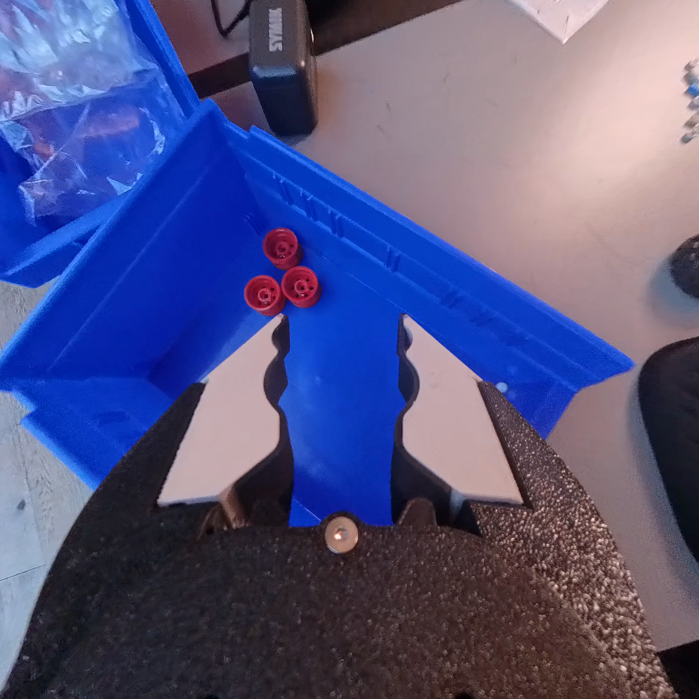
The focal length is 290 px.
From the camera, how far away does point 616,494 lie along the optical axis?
0.23 meters

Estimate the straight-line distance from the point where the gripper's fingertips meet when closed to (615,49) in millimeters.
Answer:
383

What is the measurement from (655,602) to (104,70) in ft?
1.96

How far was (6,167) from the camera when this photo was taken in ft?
0.93

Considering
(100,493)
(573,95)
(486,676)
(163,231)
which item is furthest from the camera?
(573,95)

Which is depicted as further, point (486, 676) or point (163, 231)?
point (163, 231)

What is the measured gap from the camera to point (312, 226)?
0.759 ft

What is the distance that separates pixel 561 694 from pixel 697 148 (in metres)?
0.42

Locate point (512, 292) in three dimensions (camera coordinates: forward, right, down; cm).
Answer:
(15.4, 8.5, -3.0)

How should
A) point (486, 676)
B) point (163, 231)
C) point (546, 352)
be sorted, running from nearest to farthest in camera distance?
point (486, 676), point (546, 352), point (163, 231)

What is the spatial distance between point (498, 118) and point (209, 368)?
0.35 meters

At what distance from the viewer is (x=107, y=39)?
249 millimetres

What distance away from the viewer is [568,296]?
25.0 cm

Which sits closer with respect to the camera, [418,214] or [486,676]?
[486,676]

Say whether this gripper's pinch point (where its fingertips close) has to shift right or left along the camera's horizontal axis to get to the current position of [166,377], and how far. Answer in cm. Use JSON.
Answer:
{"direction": "left", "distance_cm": 16.4}

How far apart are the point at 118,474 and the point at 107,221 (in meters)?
0.17

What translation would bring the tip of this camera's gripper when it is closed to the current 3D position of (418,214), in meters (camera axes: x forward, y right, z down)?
(0.116, 0.063, -0.109)

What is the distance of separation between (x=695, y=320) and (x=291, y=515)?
0.36 metres

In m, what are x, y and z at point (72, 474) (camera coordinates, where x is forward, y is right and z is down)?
(0.999, -0.944, 0.427)

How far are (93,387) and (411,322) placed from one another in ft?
0.76

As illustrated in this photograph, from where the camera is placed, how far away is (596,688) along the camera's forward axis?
3.7 cm

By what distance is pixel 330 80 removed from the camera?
0.29 metres

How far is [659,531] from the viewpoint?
22.3cm

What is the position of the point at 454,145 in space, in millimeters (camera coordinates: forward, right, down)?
(274, 98, -190)

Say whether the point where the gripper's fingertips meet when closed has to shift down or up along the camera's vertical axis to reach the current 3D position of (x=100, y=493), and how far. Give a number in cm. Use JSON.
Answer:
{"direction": "down", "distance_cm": 4.5}

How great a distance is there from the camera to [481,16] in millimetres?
288

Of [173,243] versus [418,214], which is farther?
[418,214]
